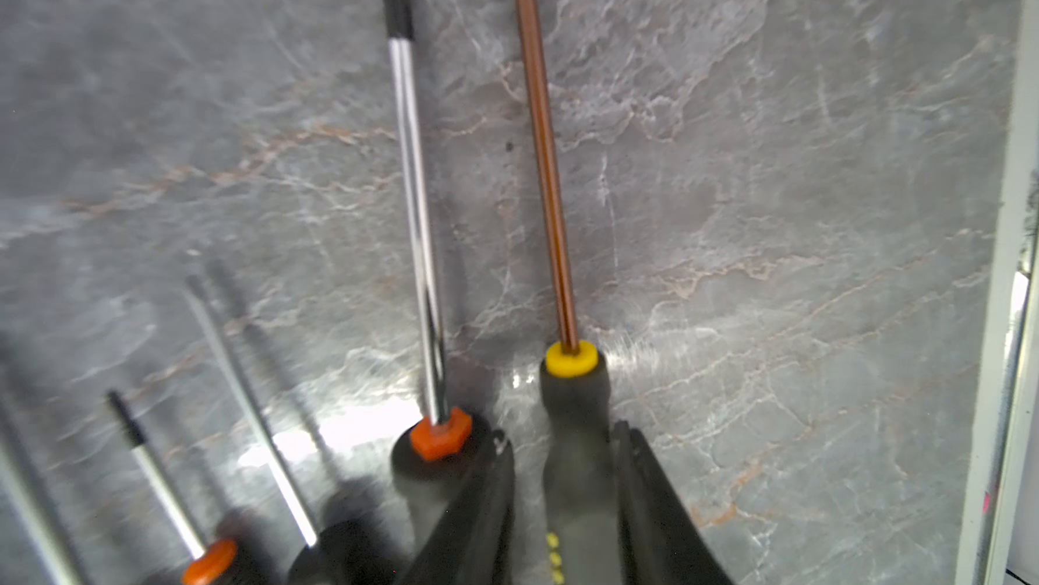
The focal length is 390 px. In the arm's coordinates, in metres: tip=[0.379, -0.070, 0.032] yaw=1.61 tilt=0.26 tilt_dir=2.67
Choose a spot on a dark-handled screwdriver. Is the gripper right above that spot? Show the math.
Dark-handled screwdriver: pixel (437, 447)
Going straight down, the gripper lands at: (559, 434)
Gap right in the image ≈ -0.030 m
Gap up in the image ≈ 0.002 m
Image right, in the arm's axes = (cos(yaw), sin(yaw)) = (cos(1.61), sin(1.61)) = (-0.039, 0.999)
Image up, in the arm's axes = (-sin(yaw), cos(yaw)) = (-0.999, -0.039)
Move = gap right × image right + gap up × image up = -0.030 × (-0.039, 0.999) + 0.002 × (-0.999, -0.039) = (-0.001, -0.030) m
Goal = tip + move = (0.379, -0.070) + (-0.001, -0.030) = (0.378, -0.100) m
Distance to move = √((-0.001)² + (-0.030)²) = 0.030 m
Lined up (within 0.02 m)? 0.030 ≥ 0.02, so no
